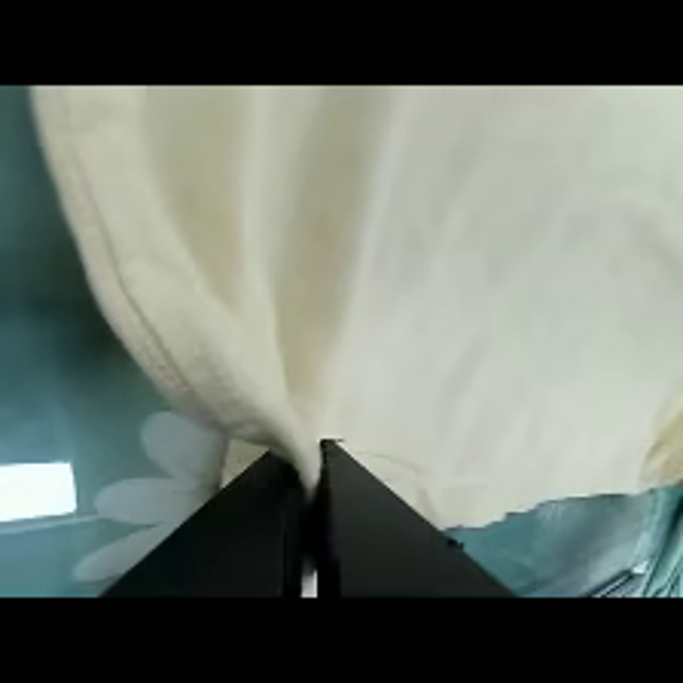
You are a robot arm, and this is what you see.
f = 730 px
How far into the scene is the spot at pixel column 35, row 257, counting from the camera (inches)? 5.5in.
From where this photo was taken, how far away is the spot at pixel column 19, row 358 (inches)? 5.8in.
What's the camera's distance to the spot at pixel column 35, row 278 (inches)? 5.6in.
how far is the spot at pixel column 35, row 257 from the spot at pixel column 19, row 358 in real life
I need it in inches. 0.9in.
